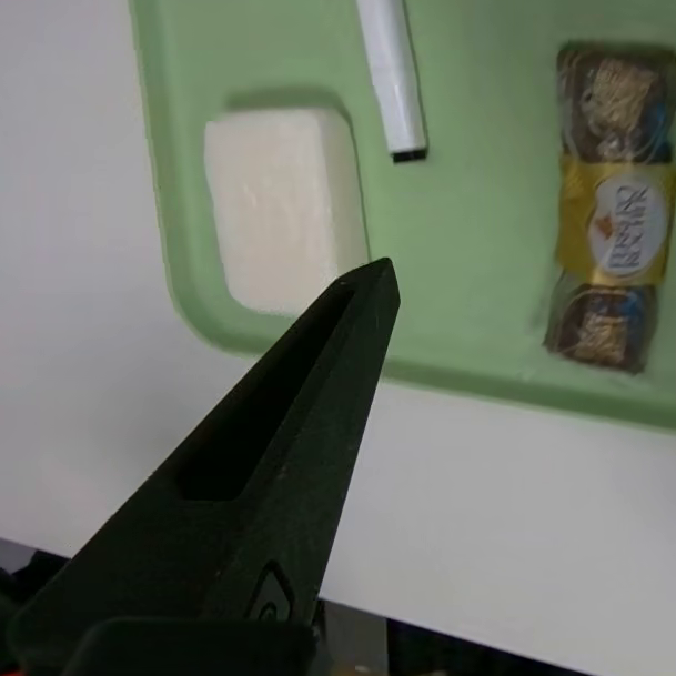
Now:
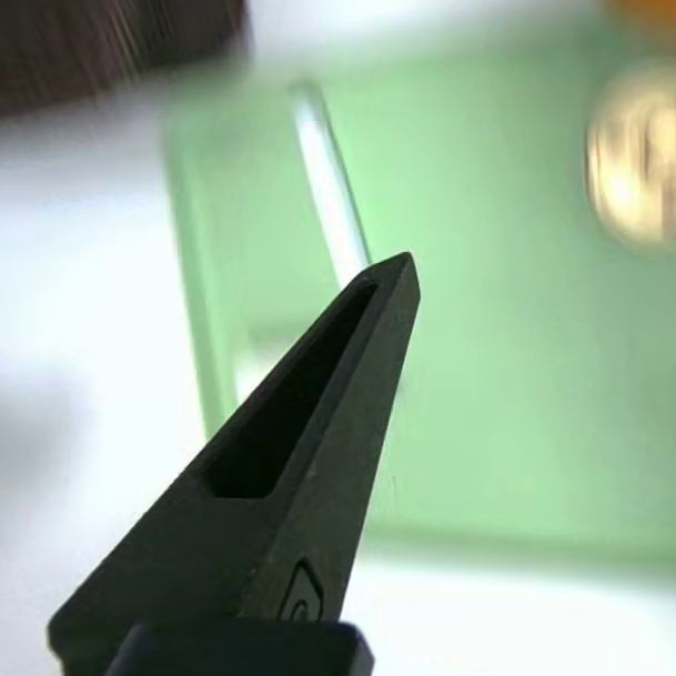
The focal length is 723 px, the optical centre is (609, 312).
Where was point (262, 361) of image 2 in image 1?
[243, 140]
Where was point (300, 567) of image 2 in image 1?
on the gripper
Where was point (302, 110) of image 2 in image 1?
out of view
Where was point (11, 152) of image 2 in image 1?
out of view
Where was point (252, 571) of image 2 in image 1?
on the gripper
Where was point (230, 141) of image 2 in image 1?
out of view
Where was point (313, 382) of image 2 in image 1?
on the gripper
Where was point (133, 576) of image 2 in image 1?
on the gripper
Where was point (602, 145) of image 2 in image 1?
out of view
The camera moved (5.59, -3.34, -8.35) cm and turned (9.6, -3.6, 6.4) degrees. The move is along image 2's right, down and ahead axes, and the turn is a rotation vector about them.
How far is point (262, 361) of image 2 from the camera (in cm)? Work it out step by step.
Match in image 1: (243, 140)
Lens distortion: small
Without the rotation = (243, 140) rotated by (-9.6, 3.6, -6.4) degrees = (296, 304)
Shift in y = 304 - 361 = -57 px
Pixels from centre = 304 - 312 = -8 px
Depth = (focal length · move down - pixels from centre · move ahead) / shift = (723 · (-3.34) - (-8) · (-8.35)) / (-57) = (-2414.82 - 66.8) / (-57) = -2481.62 / (-57) = 43.5 cm
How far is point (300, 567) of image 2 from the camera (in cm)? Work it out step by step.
Match in image 1: it moves with the camera, so can't triangulate
Depth ≈ 7.4 cm
